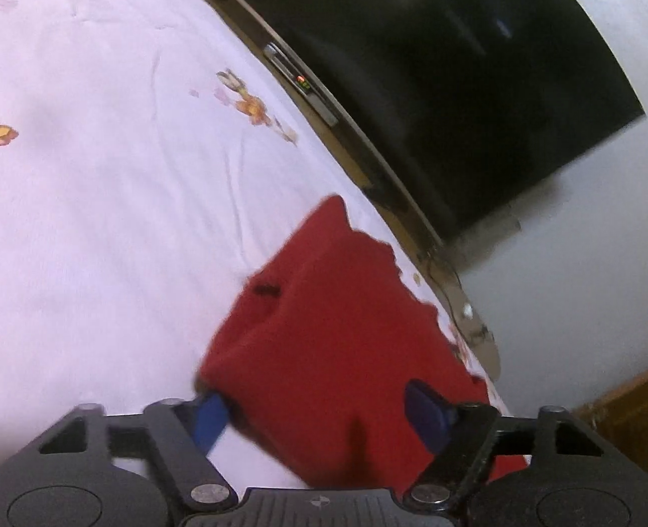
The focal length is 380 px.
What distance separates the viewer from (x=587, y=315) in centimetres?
111.0

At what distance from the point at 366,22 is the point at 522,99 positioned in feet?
1.323

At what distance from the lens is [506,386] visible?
129.8cm

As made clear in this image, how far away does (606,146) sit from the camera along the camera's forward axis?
2.970 feet

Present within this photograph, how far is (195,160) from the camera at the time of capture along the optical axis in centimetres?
20.1

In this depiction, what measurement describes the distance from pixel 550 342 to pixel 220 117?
4.461ft

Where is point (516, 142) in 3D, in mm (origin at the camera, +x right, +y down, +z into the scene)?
(452, -292, 773)

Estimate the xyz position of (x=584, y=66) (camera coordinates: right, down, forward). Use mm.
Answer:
(620, -487, 644)

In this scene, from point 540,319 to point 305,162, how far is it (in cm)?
117.3

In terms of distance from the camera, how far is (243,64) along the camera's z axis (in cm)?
36.5

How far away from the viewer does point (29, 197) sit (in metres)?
0.098

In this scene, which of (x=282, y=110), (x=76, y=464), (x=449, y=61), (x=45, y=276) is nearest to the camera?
(x=76, y=464)

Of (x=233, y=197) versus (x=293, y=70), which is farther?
(x=293, y=70)

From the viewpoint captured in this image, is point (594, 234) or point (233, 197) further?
point (594, 234)

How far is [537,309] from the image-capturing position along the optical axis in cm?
116.1

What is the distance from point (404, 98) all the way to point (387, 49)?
125 mm

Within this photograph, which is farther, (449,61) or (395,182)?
(395,182)

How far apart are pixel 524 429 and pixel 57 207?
16.1cm

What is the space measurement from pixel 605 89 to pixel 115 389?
1.039 metres

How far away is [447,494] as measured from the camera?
0.058 m

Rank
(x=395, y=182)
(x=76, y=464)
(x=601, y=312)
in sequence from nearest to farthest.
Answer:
(x=76, y=464) → (x=395, y=182) → (x=601, y=312)

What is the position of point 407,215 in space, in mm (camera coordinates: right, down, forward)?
(220, -128, 968)

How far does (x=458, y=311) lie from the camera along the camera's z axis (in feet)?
3.161
